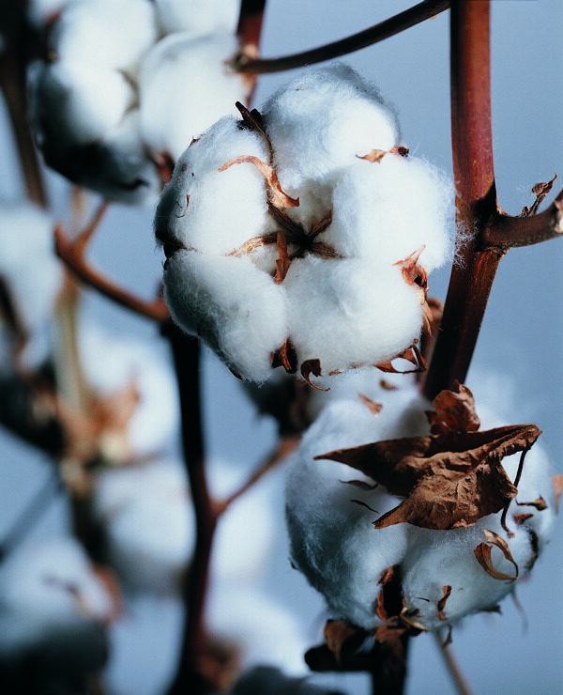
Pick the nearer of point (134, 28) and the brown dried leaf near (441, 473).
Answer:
brown dried leaf near (441, 473)
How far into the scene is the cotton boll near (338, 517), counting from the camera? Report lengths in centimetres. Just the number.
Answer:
32.5
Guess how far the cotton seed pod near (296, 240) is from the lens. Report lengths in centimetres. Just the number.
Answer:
29.8
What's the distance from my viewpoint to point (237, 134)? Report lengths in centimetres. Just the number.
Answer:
29.8
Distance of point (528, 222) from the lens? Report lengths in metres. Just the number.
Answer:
0.287
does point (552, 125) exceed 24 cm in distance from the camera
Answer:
Yes.
